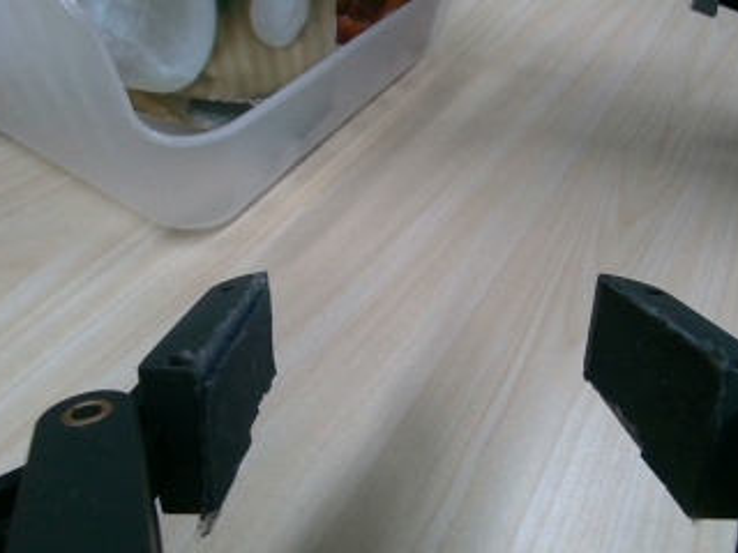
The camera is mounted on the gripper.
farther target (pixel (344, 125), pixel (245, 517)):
Pixel (344, 125)
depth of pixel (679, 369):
0.074 meters
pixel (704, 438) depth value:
0.069 meters
